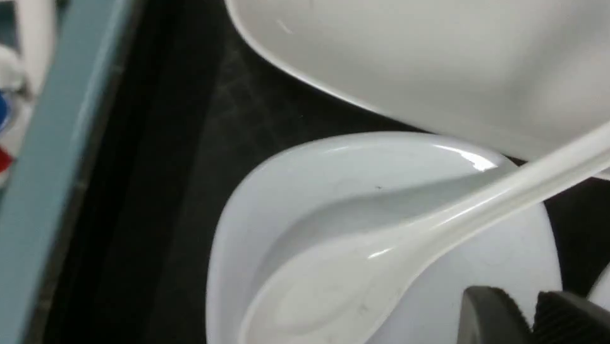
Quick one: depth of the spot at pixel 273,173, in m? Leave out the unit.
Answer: 0.204
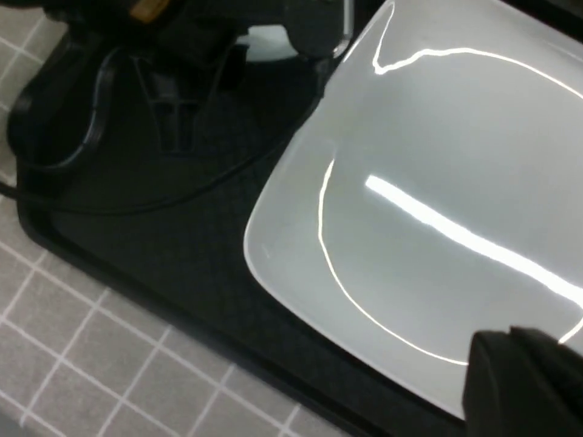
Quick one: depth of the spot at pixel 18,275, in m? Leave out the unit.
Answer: 0.363
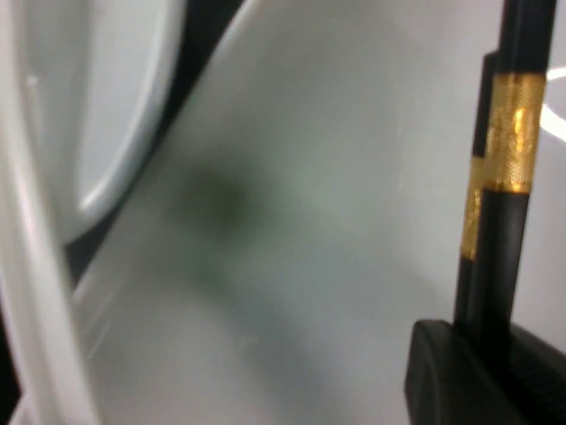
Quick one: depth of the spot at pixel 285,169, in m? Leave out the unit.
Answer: 0.124
